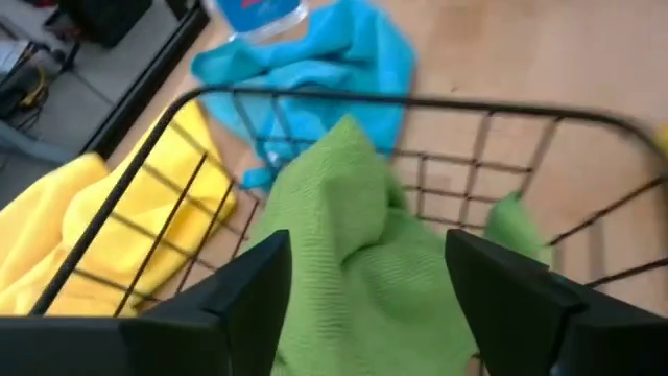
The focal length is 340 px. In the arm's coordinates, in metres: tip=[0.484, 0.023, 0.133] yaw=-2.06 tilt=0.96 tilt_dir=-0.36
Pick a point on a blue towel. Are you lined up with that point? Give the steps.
Blue towel: at (353, 56)
Going straight down, the gripper lands at: (384, 311)
Error right in the picture ≈ -0.011 m
Error up in the picture ≈ 0.244 m
Picture right, in the arm's axes = (cos(yaw), sin(yaw)) = (cos(-2.06), sin(-2.06)) = (-0.470, -0.883)
Picture up, in the arm's axes = (-sin(yaw), cos(yaw)) = (0.883, -0.470)
Move = error right * picture right + error up * picture up = -0.011 * (-0.470, -0.883) + 0.244 * (0.883, -0.470) = (0.221, -0.105) m
Target = tip + move = (0.484, 0.023) + (0.221, -0.105) = (0.705, -0.082) m
Distance to move = sqrt(0.221^2 + (-0.105)^2) = 0.245 m
Lined up (within 0.02 m)? 0.245 >= 0.02, so no
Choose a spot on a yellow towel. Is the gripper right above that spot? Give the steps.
Yellow towel: at (45, 219)
Going straight down, the gripper lands at: (384, 311)
Error right in the picture ≈ -0.292 m
Error up in the picture ≈ 0.101 m
Picture right, in the arm's axes = (cos(yaw), sin(yaw)) = (cos(-2.06), sin(-2.06)) = (-0.470, -0.883)
Picture up, in the arm's axes = (-sin(yaw), cos(yaw)) = (0.883, -0.470)
Move = error right * picture right + error up * picture up = -0.292 * (-0.470, -0.883) + 0.101 * (0.883, -0.470) = (0.226, 0.210) m
Target = tip + move = (0.484, 0.023) + (0.226, 0.210) = (0.710, 0.233) m
Distance to move = sqrt(0.226^2 + 0.210^2) = 0.309 m
Lined up (within 0.02 m)? 0.309 >= 0.02, so no
